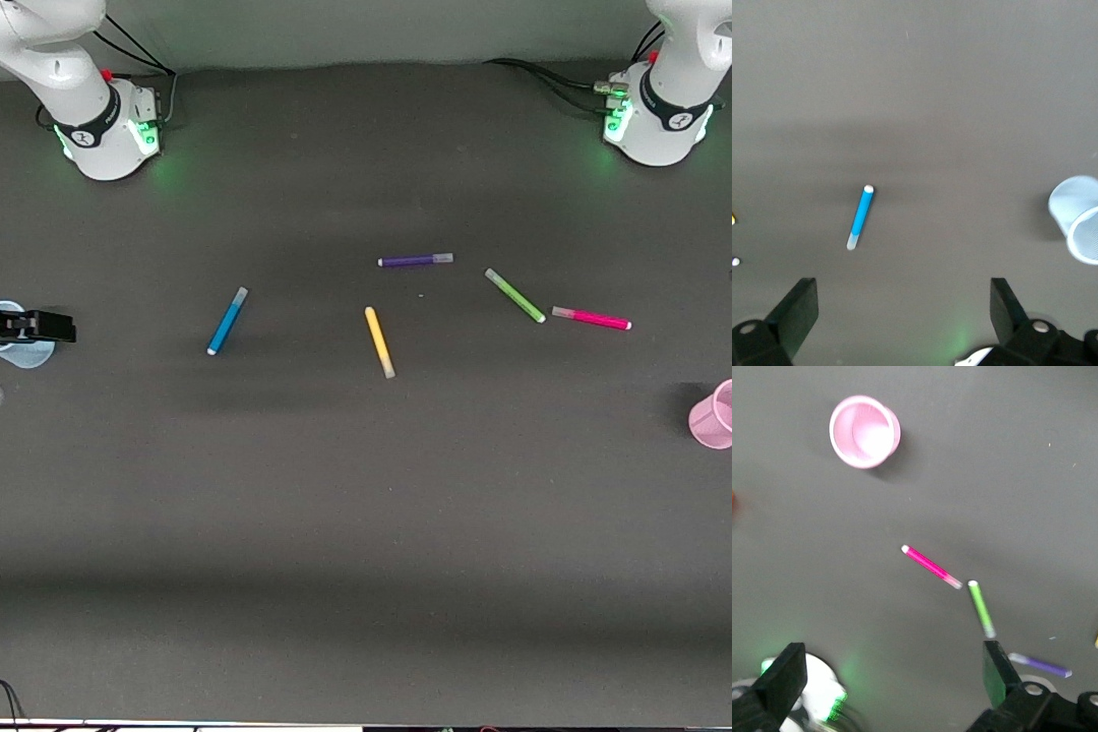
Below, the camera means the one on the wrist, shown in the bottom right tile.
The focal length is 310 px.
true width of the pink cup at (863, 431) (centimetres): 9.5
